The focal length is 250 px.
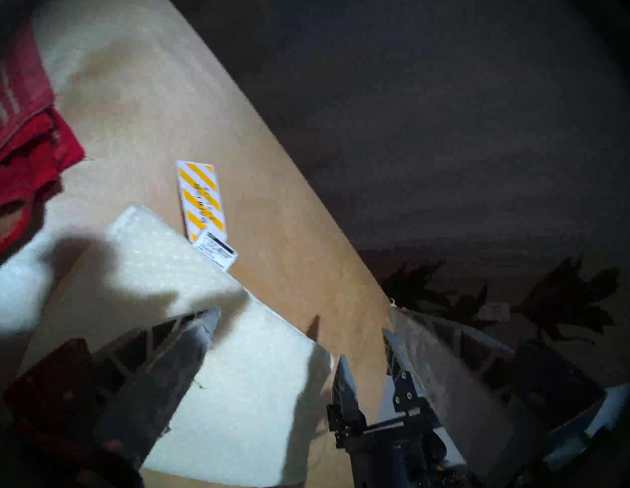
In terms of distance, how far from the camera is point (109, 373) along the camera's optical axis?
56 millimetres

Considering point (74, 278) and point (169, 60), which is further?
point (169, 60)

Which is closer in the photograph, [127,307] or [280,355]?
[127,307]

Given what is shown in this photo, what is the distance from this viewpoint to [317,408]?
308 millimetres

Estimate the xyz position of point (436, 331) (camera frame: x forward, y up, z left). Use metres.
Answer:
(0.083, -0.031, -0.043)

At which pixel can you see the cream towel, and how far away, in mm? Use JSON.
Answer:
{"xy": [235, 396], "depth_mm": 210}

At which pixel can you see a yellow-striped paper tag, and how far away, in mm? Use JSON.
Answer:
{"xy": [201, 197], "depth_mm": 203}

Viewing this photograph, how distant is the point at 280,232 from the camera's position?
0.921 ft

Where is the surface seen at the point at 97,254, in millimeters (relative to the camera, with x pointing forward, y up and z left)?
(135, -7, 139)

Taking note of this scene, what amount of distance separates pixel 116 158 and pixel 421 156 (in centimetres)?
76.5

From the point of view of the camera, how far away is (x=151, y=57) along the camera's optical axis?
0.165 m

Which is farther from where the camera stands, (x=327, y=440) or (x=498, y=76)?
(x=498, y=76)

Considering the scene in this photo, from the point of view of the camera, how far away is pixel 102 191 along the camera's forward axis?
0.145 m

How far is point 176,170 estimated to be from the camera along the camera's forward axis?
188 mm

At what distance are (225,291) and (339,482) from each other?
43.5cm

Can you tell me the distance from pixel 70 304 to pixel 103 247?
0.042 m

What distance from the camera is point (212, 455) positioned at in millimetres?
184

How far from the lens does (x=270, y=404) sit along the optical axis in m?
0.243

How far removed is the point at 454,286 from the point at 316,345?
1.212 meters
